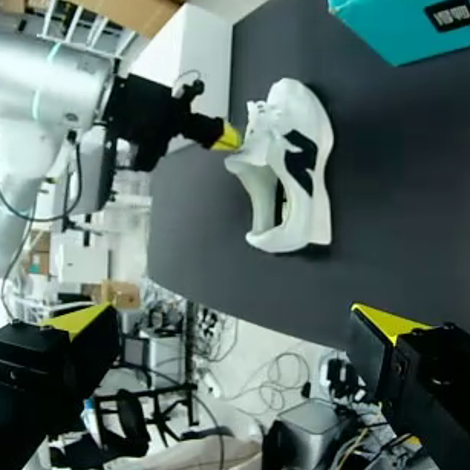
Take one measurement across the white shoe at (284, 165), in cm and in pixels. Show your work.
Actual size ≈ 14.9 cm
Edges: (227, 164), (325, 166)
Size in pixels = sqrt((325 - 227)^2 + (166 - 164)^2) = 98 px
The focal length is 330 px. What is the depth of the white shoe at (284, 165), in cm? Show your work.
Distance = focal length * actual size / size in pixels = 330 * 14.9 / 98 = 50.2 cm
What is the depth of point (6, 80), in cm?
28.4
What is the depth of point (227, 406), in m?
1.713
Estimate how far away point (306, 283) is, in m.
0.494
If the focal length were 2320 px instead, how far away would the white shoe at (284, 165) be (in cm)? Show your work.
Distance = focal length * actual size / size in pixels = 2320 * 14.9 / 98 = 352.7 cm
